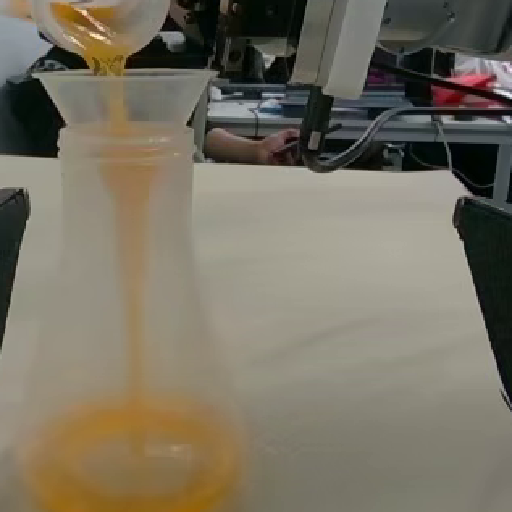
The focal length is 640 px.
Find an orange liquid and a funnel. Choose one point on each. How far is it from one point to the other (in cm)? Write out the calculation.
Orange liquid: at (109, 470), depth ≈ 23.4 cm
Funnel: at (162, 96), depth ≈ 19.6 cm
Offset across the image ≈ 13.6 cm
Depth offset = 23.4 − 19.6 = 3.8 cm
Distance = √(offset across the image² + depth offset²) = √(13.6² + 3.8²) = 14.1 cm
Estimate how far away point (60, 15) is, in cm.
22.5
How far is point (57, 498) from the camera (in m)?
0.223
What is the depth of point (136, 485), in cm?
22.8
